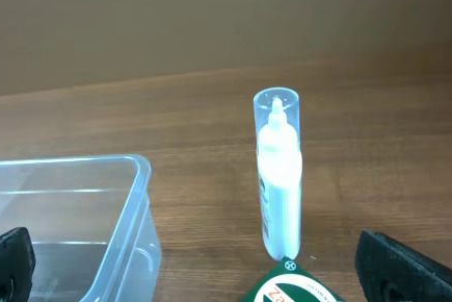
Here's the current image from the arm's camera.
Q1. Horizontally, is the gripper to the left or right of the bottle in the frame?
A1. left

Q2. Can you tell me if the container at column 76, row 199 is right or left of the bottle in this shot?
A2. left

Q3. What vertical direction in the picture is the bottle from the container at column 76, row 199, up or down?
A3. up

